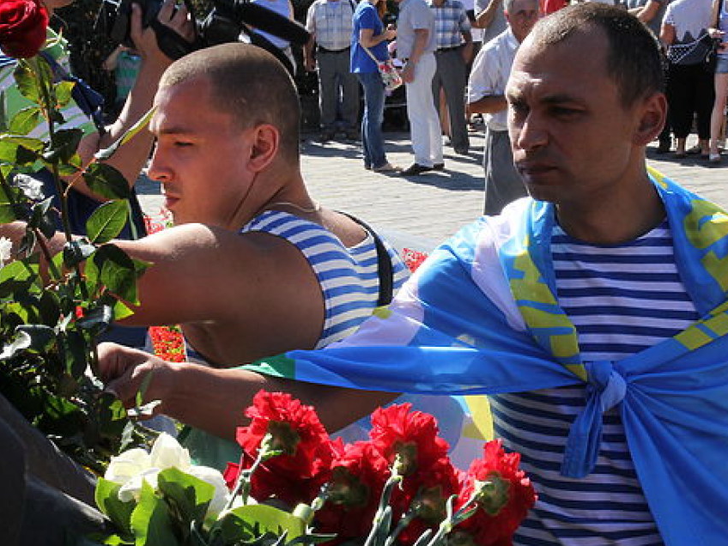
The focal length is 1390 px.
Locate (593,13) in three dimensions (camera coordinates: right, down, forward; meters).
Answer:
(0.50, -0.56, 3.00)

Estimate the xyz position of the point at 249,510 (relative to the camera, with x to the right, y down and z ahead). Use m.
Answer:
(-0.13, 0.26, 1.54)

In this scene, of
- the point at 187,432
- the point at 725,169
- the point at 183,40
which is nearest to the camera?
the point at 187,432

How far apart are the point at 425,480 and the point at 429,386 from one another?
1016 mm

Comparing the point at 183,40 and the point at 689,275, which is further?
the point at 183,40

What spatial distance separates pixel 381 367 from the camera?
2764mm

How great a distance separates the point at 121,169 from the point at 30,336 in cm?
224

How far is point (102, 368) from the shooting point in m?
2.24

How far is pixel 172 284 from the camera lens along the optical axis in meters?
2.66

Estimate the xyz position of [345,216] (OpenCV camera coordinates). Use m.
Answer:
(-0.04, -0.13, 3.34)

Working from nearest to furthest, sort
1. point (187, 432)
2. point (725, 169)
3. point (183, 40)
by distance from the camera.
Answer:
point (187, 432), point (183, 40), point (725, 169)

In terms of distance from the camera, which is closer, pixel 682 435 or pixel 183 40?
pixel 682 435

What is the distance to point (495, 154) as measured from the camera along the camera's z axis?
830 cm

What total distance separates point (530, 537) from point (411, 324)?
496 millimetres

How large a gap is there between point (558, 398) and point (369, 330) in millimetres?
412

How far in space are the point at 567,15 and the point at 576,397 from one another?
84 cm

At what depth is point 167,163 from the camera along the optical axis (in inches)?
122

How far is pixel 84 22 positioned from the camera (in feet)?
57.3

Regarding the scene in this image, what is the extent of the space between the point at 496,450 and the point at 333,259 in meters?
1.12

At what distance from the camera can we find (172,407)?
2.48 metres

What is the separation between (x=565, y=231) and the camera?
2.97m

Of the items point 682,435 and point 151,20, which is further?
point 151,20

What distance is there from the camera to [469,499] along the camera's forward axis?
1797 mm
